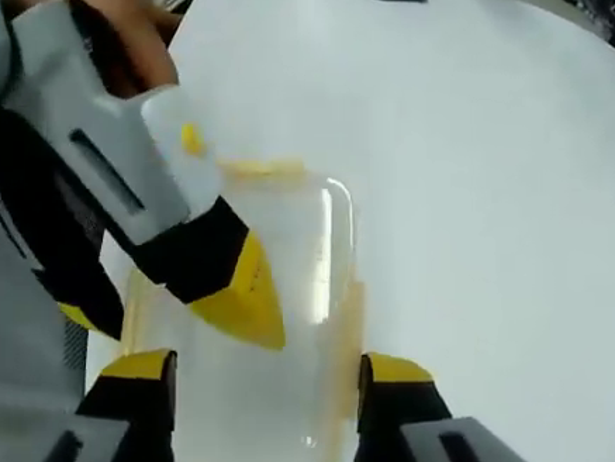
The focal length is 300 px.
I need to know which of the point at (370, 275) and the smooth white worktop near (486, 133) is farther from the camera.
The smooth white worktop near (486, 133)
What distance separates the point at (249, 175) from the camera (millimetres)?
Approximately 236 mm
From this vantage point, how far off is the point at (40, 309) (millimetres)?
Approximately 178 mm
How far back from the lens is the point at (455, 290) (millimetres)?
Approximately 197 mm
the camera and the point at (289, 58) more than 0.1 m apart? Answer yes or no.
Yes
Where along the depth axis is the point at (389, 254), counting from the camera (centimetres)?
Approximately 20.9 cm
